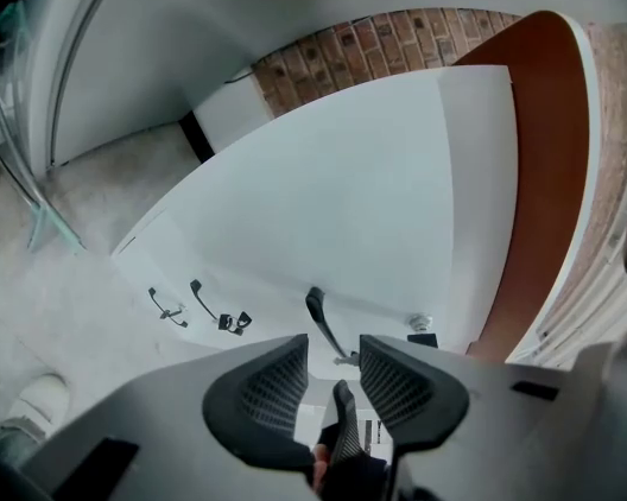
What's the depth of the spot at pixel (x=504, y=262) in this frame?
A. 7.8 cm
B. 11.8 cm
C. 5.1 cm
B
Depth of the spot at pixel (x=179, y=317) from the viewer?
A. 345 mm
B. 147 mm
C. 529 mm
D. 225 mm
A
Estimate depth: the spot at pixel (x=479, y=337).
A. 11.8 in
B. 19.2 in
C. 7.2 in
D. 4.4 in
C
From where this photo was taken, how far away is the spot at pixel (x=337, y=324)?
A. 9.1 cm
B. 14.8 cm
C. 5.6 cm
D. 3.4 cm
B
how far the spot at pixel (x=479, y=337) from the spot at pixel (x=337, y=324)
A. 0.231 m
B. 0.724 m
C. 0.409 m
A
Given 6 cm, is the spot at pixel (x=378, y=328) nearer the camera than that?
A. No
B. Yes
A
